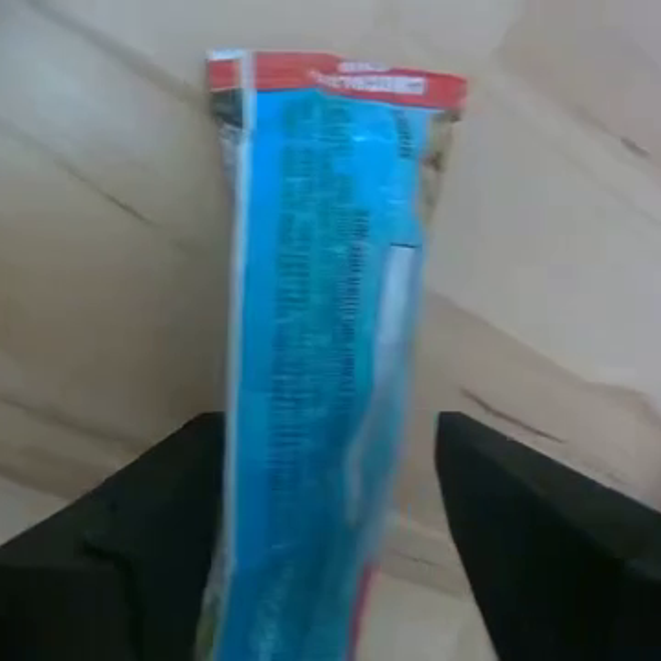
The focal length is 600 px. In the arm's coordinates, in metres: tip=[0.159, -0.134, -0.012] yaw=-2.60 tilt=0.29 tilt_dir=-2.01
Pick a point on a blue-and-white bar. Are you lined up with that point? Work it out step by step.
Blue-and-white bar: pixel (318, 331)
Going straight down, the gripper lands at: (330, 434)
Error right in the image ≈ -0.008 m
Error up in the image ≈ 0.022 m
Image right, in the arm's axes = (cos(yaw), sin(yaw)) = (cos(-2.60), sin(-2.60)) = (-0.857, -0.516)
Image up, in the arm's axes = (-sin(yaw), cos(yaw)) = (0.516, -0.857)
Move = error right * image right + error up * image up = -0.008 * (-0.857, -0.516) + 0.022 * (0.516, -0.857) = (0.018, -0.015) m
Target = tip + move = (0.159, -0.134) + (0.018, -0.015) = (0.177, -0.149) m
Distance to move = sqrt(0.018^2 + (-0.015)^2) = 0.023 m
Lined up (within 0.02 m)? 0.023 >= 0.02, so no
